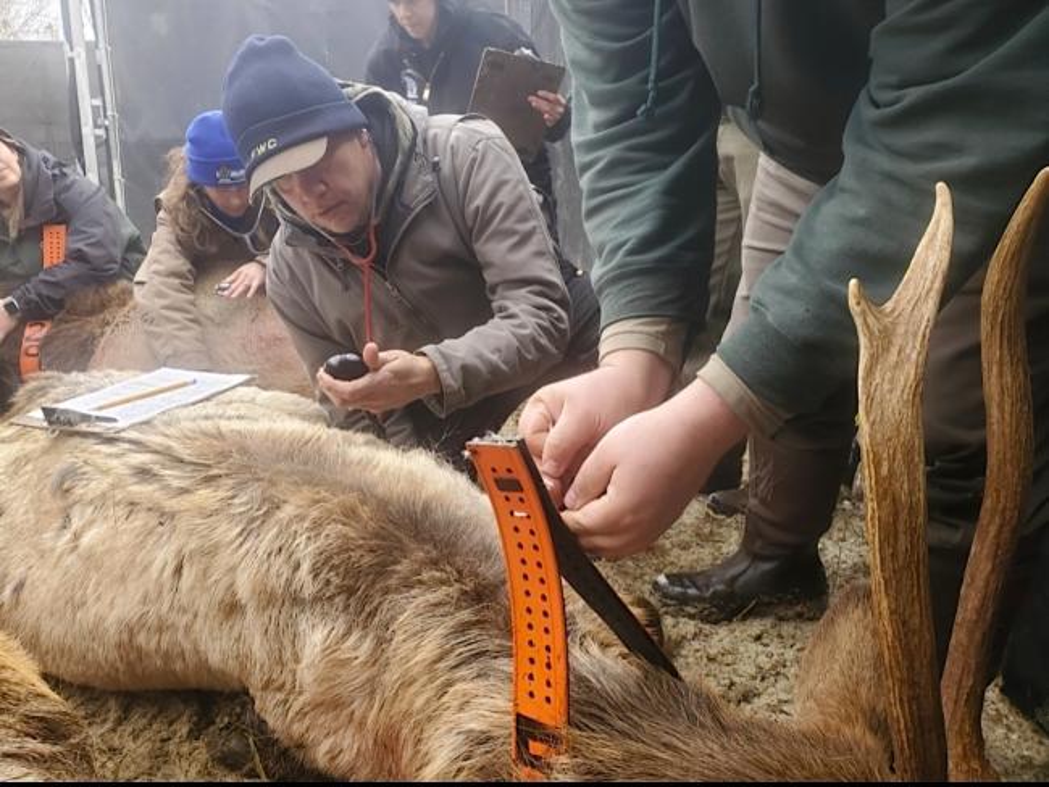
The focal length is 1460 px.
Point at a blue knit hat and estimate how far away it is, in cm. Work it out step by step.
Position in the image: (281, 108)
Edges: (259, 36), (300, 168)
Span in the image = √((300 - 259)² + (168 - 36)²) = 138 px
True span ≈ 19.9 cm
Distance from the camera = focal length · true span / span in the image = 1460 · 19.9 / 138 = 210.5 cm
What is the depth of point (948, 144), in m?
1.309
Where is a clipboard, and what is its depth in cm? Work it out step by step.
Position in the image: (129, 400)
Edges: (13, 423), (249, 374)
Span in the image = √((249 - 13)² + (423 - 374)²) = 241 px
True span ≈ 33.9 cm
Distance from the camera = focal length · true span / span in the image = 1460 · 33.9 / 241 = 205.4 cm
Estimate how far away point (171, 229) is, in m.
2.861
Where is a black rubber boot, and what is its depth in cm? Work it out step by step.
Position in the image: (748, 584)
Edges: (657, 592), (825, 578)
Span in the image = √((825 - 657)² + (592 - 578)²) = 169 px
True span ≈ 23.4 cm
Distance from the camera = focal length · true span / span in the image = 1460 · 23.4 / 169 = 202.2 cm
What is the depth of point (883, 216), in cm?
133.8
